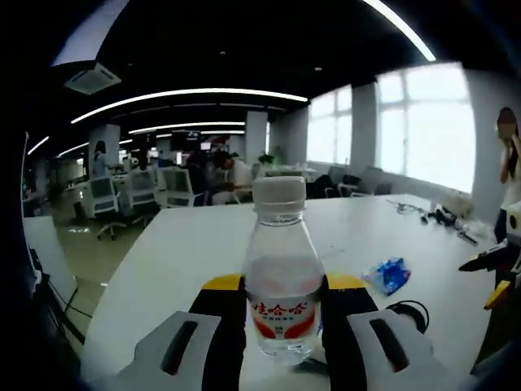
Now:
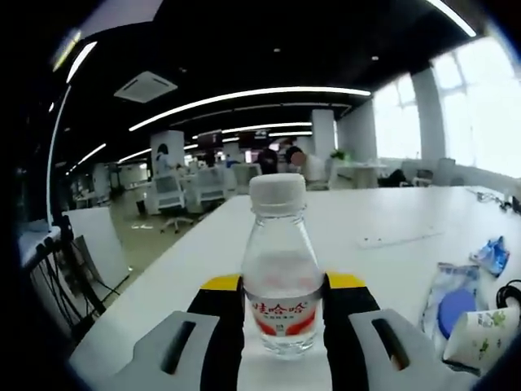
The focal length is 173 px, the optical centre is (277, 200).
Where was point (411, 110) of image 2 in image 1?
[346, 119]
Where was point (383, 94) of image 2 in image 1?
[320, 101]
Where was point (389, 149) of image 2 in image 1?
[318, 153]
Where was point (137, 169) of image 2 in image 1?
[73, 165]
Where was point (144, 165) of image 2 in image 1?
[81, 160]
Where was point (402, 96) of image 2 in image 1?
[339, 105]
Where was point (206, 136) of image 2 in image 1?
[141, 134]
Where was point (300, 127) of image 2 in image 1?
[234, 126]
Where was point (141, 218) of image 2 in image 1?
[77, 223]
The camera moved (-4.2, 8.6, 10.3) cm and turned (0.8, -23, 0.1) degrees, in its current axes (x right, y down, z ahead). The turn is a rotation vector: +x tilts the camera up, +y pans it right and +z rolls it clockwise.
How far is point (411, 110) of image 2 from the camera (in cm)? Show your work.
Match in image 1: (346, 119)
Lens distortion: too large to triangulate
Depth ~ 225.4 cm
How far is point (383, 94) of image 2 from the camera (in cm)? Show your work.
Match in image 1: (320, 101)
Lens distortion: too large to triangulate
Depth ~ 301.9 cm
